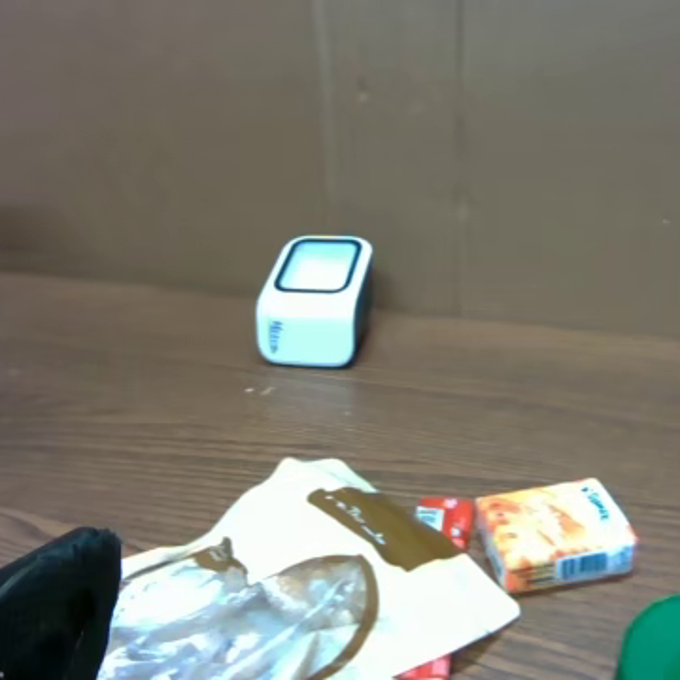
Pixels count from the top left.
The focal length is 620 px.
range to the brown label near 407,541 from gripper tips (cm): 24
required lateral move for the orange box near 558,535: right
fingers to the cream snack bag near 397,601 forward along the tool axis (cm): 13
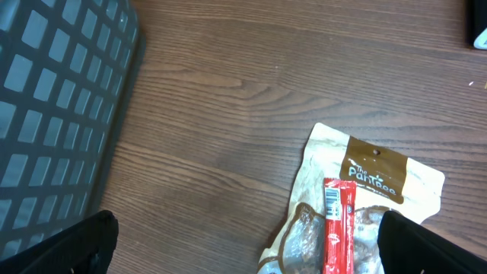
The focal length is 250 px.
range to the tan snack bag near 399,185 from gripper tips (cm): 25
